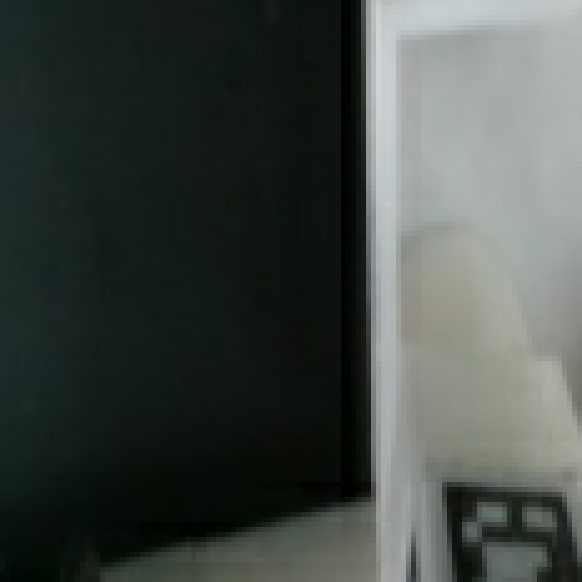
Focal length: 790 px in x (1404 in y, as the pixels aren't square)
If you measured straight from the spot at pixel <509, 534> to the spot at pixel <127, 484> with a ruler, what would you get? 9.9 cm
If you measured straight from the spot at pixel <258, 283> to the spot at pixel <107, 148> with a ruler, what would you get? 3.5 cm
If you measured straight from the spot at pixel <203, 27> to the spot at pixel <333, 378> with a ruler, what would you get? 5.4 cm
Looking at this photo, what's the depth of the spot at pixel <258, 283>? 17.5 cm
